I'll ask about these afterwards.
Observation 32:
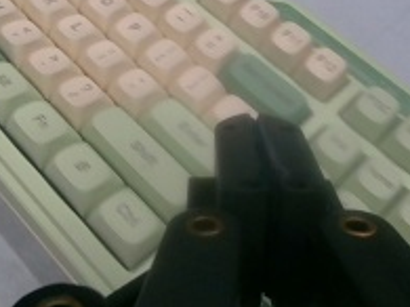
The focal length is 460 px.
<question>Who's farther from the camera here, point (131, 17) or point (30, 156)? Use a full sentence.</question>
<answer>Between point (131, 17) and point (30, 156), the one lying at greater depth is point (131, 17).</answer>
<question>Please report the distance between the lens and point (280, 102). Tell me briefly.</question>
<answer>From the lens, point (280, 102) is about 17.7 cm away.</answer>
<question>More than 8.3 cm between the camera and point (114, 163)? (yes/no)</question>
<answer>yes</answer>
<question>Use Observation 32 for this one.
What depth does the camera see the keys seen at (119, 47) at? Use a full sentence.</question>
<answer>The picture puts the keys seen at (119, 47) at a depth of 19.0 cm.</answer>
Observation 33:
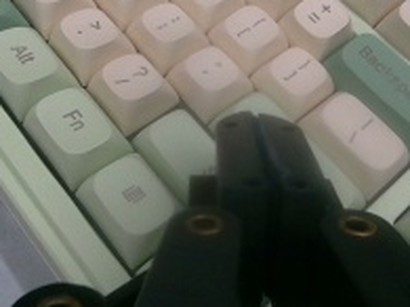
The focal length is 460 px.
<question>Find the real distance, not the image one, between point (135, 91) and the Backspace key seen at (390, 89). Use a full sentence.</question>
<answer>The Backspace key seen at (390, 89) lies at a distance from point (135, 91) of about 6.8 cm.</answer>
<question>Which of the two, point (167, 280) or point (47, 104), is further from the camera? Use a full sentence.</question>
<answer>Between point (167, 280) and point (47, 104), the one lying at greater depth is point (47, 104).</answer>
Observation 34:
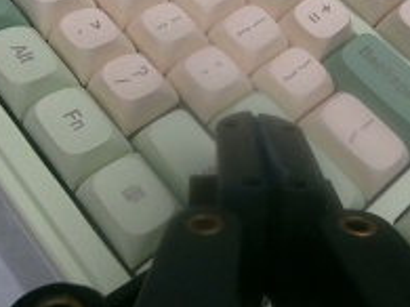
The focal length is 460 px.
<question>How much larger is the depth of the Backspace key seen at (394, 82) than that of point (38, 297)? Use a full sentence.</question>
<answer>The range offset of the Backspace key seen at (394, 82) beyond point (38, 297) is 6.1 cm.</answer>
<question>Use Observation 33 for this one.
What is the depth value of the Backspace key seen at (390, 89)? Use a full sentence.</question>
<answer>The Backspace key seen at (390, 89) appears at a camera distance of 12.3 cm.</answer>
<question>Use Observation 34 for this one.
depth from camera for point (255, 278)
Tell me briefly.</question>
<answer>The distance from the camera to point (255, 278) is 8.1 cm.</answer>
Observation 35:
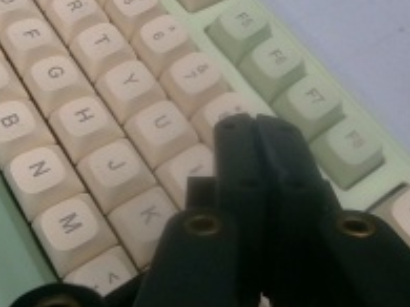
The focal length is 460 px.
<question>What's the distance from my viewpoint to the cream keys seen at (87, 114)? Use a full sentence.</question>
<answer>By my estimate, the cream keys seen at (87, 114) are 14.0 cm from the camera.</answer>
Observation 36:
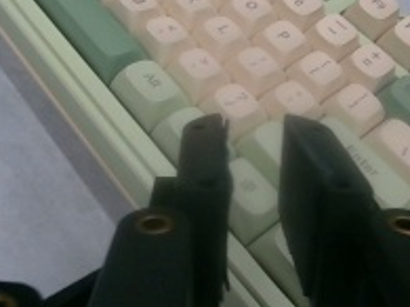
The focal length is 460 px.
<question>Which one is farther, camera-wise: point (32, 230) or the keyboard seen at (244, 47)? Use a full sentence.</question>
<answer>Measured from the camera, the farther of point (32, 230) and the keyboard seen at (244, 47) is the keyboard seen at (244, 47).</answer>
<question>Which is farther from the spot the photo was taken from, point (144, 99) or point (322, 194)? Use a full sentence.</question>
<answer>Of point (144, 99) and point (322, 194), the more distant from the viewpoint is point (144, 99).</answer>
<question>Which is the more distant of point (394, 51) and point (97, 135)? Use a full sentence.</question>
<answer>When point (394, 51) and point (97, 135) are compared by camera distance, the farther is point (394, 51).</answer>
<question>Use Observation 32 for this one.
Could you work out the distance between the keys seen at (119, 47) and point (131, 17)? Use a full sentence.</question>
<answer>Between the keys seen at (119, 47) and point (131, 17), the distance is 1.4 cm.</answer>
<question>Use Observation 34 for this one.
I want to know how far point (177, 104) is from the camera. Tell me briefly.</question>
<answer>Point (177, 104) appears at a camera distance of 12.0 cm.</answer>
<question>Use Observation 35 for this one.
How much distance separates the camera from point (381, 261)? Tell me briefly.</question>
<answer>The depth of point (381, 261) is 6.4 cm.</answer>
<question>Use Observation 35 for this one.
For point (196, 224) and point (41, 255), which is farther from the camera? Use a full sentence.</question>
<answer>Of the pair point (196, 224) and point (41, 255), the one farther out is point (41, 255).</answer>
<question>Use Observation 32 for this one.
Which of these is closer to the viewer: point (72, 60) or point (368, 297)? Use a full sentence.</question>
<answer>Comparing how far point (72, 60) and point (368, 297) are from the camera, the nearer is point (368, 297).</answer>
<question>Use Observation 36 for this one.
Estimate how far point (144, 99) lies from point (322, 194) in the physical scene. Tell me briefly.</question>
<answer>The distance from point (322, 194) to point (144, 99) is 8.1 cm.</answer>
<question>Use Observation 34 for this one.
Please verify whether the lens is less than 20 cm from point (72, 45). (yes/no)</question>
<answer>yes</answer>
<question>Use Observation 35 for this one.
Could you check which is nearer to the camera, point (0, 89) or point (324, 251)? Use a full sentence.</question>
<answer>Between point (324, 251) and point (0, 89), the nearer to the camera turns out to be point (324, 251).</answer>
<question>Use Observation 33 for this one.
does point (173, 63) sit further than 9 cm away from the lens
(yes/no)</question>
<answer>yes</answer>
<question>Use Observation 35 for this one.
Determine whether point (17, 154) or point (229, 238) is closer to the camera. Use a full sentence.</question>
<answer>Point (17, 154) and point (229, 238) differ in depth, and the closer of them is point (229, 238).</answer>
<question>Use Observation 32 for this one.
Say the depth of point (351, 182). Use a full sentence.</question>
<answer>Relative to the camera, point (351, 182) sits at a depth of 16.5 cm.</answer>
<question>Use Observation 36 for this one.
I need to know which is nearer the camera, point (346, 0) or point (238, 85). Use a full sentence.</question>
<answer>Between point (346, 0) and point (238, 85), the one closer to the camera is point (238, 85).</answer>
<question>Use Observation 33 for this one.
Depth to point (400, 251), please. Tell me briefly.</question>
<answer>Point (400, 251) lies at roughly 6.6 cm from the camera.</answer>
